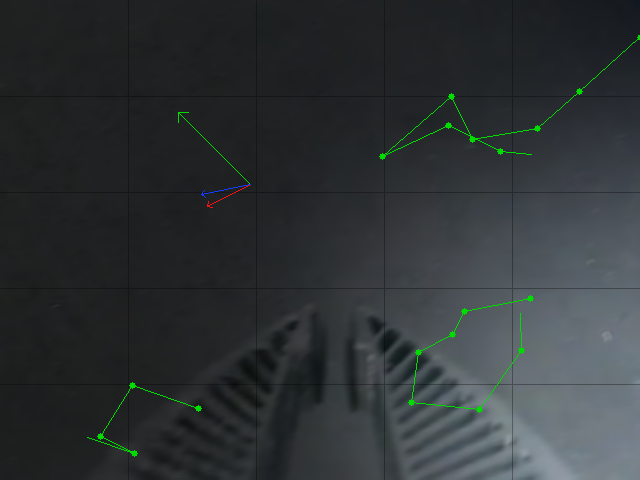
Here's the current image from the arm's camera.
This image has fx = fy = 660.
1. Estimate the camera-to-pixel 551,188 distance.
about 24.0 cm
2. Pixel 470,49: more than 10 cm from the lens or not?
yes
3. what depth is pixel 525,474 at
about 8.9 cm
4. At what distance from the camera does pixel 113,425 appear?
about 23.2 cm
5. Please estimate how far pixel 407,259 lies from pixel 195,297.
about 7.6 cm
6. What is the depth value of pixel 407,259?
about 23.8 cm
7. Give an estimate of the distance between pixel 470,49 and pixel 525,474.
about 18.7 cm
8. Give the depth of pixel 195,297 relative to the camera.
about 23.5 cm
